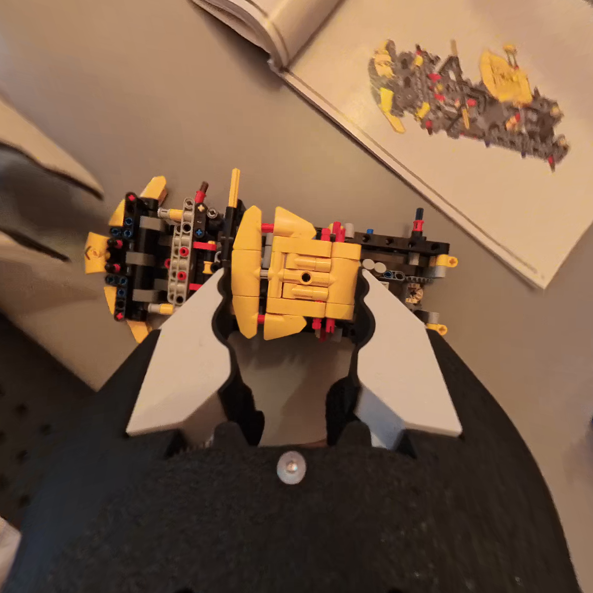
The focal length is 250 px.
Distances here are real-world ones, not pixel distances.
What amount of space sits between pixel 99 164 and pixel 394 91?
0.231 meters

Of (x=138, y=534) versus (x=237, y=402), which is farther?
(x=237, y=402)

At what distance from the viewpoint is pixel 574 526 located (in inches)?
8.05

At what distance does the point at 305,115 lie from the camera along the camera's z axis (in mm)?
192

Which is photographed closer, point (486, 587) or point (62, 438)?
point (486, 587)

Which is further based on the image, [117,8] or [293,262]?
[117,8]

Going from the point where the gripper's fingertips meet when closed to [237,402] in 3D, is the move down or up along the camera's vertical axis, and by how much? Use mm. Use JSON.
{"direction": "down", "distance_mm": 48}

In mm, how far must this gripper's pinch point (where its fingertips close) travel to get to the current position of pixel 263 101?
141

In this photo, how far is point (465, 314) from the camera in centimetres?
19.9

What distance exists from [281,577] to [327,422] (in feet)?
0.570

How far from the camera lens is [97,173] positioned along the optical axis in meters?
0.189

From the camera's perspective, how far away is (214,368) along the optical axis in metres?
0.075

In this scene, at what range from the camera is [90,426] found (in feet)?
0.198

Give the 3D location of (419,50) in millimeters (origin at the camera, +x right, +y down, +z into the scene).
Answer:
(93, -187, 189)

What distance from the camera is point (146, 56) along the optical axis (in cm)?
18.7

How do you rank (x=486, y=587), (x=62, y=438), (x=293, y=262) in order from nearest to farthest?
1. (x=486, y=587)
2. (x=293, y=262)
3. (x=62, y=438)

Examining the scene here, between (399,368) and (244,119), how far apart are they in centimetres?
20.7

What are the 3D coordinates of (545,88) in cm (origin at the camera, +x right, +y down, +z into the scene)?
(19.4, -16.2, 19.3)

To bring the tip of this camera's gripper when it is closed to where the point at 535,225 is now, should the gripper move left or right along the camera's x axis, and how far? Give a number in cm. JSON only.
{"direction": "right", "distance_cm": 18.9}

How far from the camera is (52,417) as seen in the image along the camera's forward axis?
172mm

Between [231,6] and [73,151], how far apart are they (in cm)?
15.2

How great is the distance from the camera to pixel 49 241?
0.189m

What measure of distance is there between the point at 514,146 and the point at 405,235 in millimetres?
109

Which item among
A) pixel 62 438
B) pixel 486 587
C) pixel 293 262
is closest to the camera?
pixel 486 587

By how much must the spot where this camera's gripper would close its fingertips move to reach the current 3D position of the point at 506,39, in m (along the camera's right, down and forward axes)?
(0.162, -0.183, 0.039)

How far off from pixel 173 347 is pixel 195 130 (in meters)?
0.183

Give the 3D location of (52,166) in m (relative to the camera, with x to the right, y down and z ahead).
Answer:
(-0.130, -0.069, 0.132)
